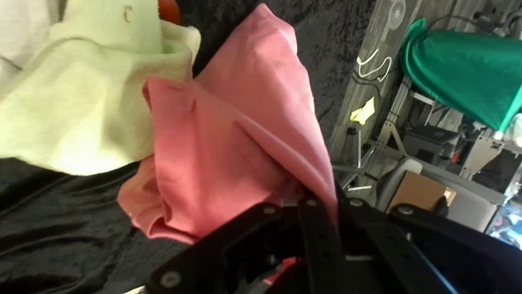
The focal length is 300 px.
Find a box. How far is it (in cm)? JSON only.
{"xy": [420, 193], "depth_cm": 191.6}
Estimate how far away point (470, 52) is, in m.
2.304
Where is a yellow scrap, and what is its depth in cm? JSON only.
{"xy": [364, 112], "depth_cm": 269.1}
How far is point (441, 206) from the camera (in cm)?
178.9
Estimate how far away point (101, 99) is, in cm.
24.5
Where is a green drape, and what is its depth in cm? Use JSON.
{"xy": [468, 73], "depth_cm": 230.8}
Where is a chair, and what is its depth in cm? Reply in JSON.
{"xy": [473, 200], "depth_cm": 173.9}
